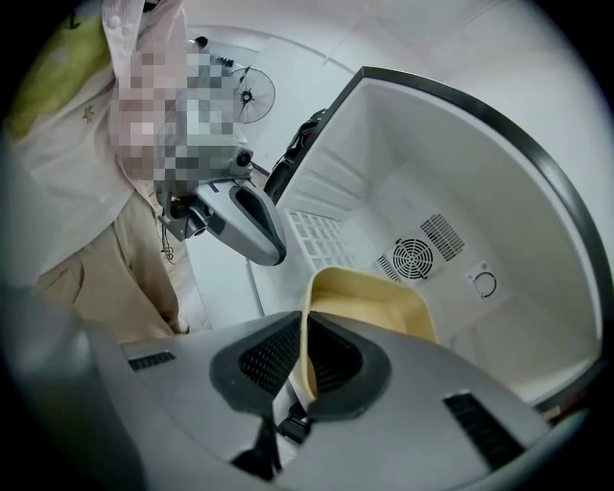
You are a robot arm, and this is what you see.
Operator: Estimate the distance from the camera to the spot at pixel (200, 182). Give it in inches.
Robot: 4.3
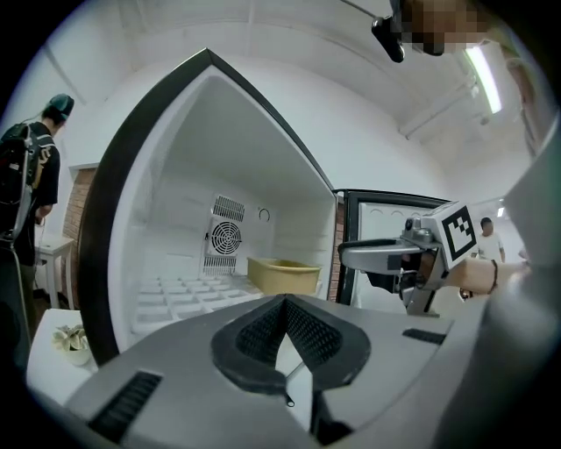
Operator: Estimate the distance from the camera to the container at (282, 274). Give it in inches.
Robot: 7.5
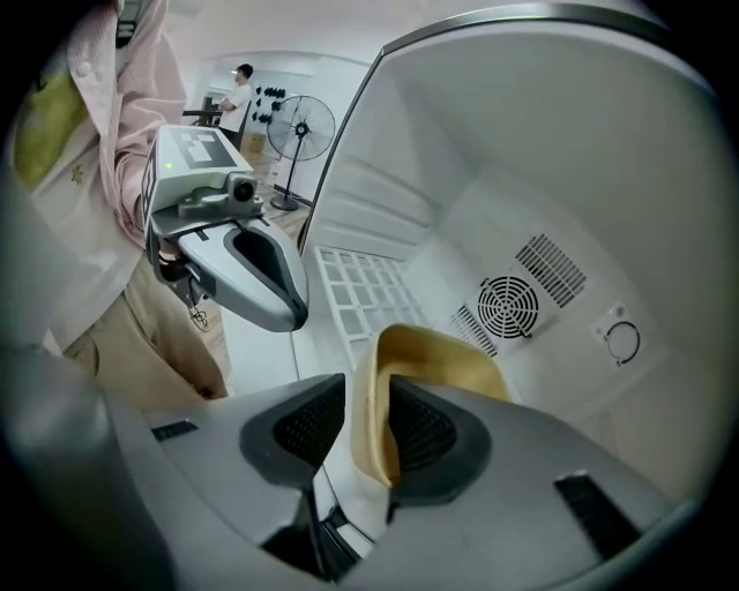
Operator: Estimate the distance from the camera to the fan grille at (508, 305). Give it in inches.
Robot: 7.4
